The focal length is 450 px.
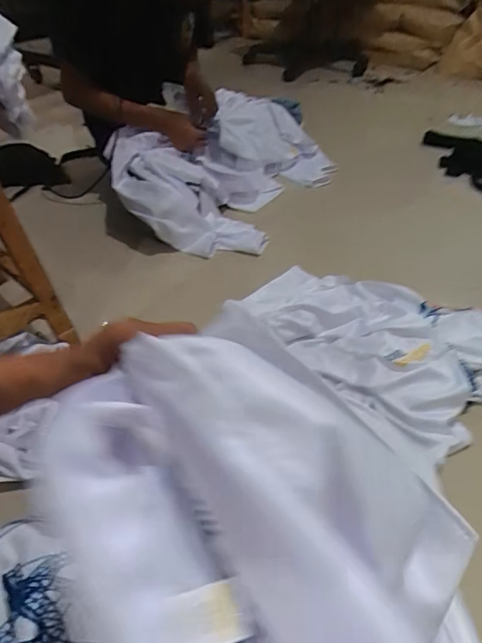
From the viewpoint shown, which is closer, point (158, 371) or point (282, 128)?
point (158, 371)

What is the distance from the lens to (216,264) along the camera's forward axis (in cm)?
110.8

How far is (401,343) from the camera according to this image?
758mm

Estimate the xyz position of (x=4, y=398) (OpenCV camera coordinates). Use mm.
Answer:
(-202, 66, 383)

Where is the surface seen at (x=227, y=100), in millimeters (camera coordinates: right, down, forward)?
(-39, -644, 1302)

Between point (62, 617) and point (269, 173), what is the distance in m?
1.20

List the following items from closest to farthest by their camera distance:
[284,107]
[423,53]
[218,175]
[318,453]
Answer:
[318,453]
[218,175]
[284,107]
[423,53]

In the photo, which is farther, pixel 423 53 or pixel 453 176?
pixel 423 53

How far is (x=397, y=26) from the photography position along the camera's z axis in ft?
7.09

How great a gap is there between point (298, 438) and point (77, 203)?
114.8 centimetres

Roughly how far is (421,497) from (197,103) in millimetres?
1227

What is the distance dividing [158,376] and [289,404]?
0.295 feet

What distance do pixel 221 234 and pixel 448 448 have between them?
2.231 feet

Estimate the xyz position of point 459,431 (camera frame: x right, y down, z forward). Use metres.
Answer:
(0.342, 0.172, 0.698)

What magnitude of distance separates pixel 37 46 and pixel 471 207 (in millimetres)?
1523

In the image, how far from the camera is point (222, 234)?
1.10 meters

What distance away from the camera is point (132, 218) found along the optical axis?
1.14m

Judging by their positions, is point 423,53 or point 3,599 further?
point 423,53

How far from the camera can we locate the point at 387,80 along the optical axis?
204.6 cm

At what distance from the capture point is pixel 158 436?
0.926 ft

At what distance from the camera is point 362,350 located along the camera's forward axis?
762 millimetres

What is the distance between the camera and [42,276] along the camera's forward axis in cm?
72.8

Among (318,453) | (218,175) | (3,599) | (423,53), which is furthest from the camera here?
(423,53)
